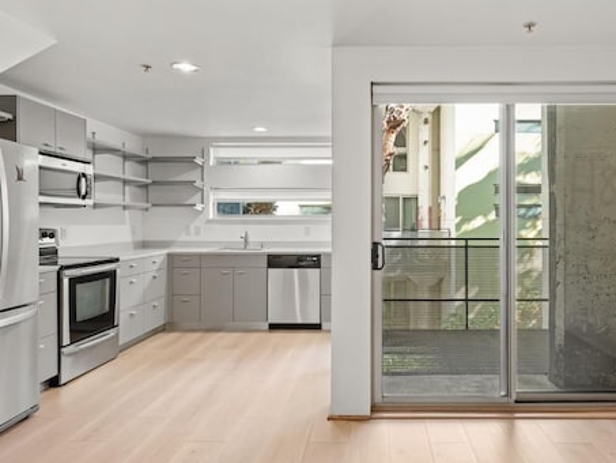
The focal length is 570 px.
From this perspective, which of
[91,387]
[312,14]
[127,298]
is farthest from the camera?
[127,298]

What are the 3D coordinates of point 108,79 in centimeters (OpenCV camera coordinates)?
(-147, -112, 430)

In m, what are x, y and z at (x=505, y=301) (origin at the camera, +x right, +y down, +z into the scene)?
(1.28, 0.45, 3.61)

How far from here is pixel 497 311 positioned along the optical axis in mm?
3636

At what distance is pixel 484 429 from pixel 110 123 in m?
4.76

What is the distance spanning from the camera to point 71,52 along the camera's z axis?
365 centimetres

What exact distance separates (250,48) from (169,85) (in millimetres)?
1184

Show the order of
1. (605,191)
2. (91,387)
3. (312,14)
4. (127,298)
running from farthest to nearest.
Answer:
1. (127,298)
2. (91,387)
3. (605,191)
4. (312,14)

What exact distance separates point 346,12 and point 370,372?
2105 mm

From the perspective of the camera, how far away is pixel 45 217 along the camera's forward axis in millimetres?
5180

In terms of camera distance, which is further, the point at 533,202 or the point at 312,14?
the point at 533,202

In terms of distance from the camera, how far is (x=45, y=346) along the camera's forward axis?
165 inches

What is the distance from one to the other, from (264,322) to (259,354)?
43.8 inches

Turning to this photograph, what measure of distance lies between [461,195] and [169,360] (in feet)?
9.78

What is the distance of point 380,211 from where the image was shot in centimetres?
361

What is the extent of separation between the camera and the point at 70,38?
3.38 m

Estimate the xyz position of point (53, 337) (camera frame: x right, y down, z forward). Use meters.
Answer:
(-1.85, 0.77, 4.31)

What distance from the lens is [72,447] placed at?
10.5ft

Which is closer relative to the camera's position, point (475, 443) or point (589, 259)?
point (475, 443)

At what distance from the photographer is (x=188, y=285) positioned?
21.1 feet

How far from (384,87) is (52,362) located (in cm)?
306

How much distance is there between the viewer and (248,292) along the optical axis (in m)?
6.35

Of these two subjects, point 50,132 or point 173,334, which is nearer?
point 50,132
